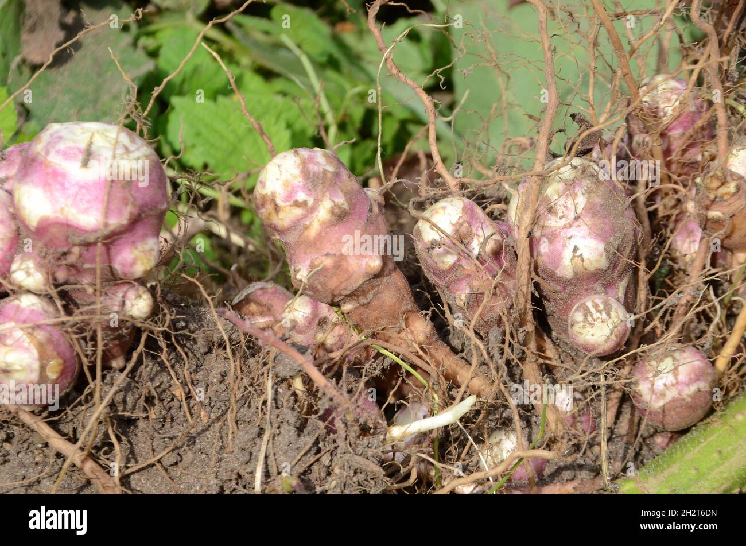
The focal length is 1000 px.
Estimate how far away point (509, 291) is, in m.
0.400
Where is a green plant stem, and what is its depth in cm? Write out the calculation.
Position in the image: (315, 86)
Edges: (286, 34), (335, 142)
Size in pixels = √((335 - 286)² + (142 - 34)²) = 119 px
Real size ≈ 6.4 cm
Depth = focal length · real size / size in pixels = 1000 · 6.4 / 119 = 53.8 cm
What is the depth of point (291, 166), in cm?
37.8
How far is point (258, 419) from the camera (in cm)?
38.6
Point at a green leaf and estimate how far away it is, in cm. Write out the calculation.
Position in the image: (230, 132)
Edges: (168, 138), (310, 129)
Size in pixels = √((310 - 168)² + (138 - 129)²) = 142 px
Real size ≈ 7.2 cm
Depth = focal length · real size / size in pixels = 1000 · 7.2 / 142 = 50.7 cm
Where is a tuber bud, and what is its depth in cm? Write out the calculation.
Position in the image: (92, 198)
Edges: (39, 132), (148, 270)
Size in pixels = √((148 - 39)² + (270 - 132)²) = 176 px
Real size ≈ 6.3 cm
Depth = focal length · real size / size in pixels = 1000 · 6.3 / 176 = 35.8 cm
